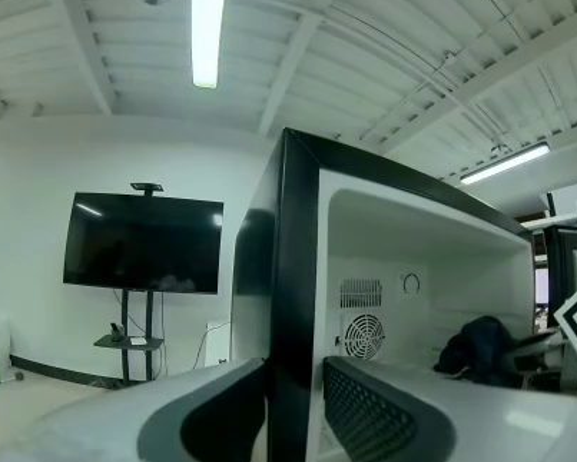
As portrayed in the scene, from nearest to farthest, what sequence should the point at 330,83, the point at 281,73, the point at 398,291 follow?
the point at 398,291
the point at 281,73
the point at 330,83

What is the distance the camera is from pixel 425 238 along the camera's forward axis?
19.1 cm

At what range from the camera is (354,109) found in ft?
7.007

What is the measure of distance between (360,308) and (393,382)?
1.005 feet

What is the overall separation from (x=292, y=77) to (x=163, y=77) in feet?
4.072

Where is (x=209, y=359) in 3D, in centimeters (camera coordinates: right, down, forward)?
(-39.2, 62.8, 92.5)

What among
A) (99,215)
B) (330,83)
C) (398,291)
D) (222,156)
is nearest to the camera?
(398,291)

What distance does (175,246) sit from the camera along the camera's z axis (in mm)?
1496

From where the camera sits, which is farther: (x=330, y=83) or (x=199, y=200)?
(x=330, y=83)

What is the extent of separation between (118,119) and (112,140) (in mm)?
299

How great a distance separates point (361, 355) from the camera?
314mm

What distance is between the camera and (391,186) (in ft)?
0.444

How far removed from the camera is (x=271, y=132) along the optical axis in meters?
2.467

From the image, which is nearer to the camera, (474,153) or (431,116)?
(431,116)

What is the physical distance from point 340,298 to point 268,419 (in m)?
0.266

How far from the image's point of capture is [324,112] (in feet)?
7.284

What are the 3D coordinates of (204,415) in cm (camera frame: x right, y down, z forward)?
(-2.6, 5.5, 5.0)

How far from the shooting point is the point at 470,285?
12.29 inches

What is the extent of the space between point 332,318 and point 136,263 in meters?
1.592

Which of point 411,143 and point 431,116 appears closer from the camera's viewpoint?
point 431,116

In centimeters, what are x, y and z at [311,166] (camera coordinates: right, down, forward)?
(1.2, -3.5, 11.6)

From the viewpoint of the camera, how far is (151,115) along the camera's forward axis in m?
2.082

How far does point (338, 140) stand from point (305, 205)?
2.851 m
